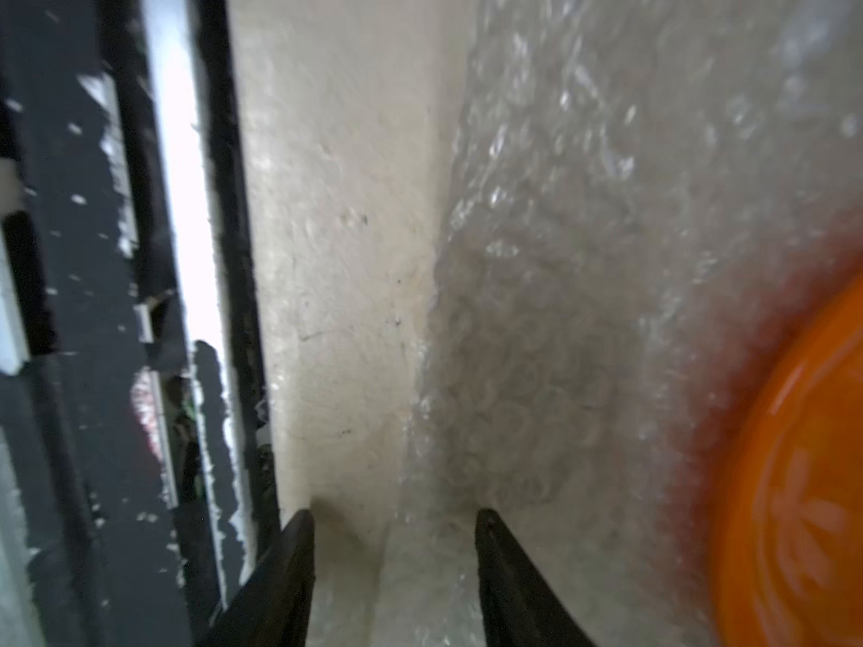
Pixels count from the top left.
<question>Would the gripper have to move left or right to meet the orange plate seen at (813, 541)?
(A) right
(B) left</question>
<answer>(A) right</answer>
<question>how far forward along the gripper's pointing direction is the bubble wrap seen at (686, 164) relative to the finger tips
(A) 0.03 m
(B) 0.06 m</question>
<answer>(A) 0.03 m</answer>
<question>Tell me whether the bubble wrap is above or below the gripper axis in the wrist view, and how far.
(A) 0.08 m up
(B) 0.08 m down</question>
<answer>(A) 0.08 m up</answer>
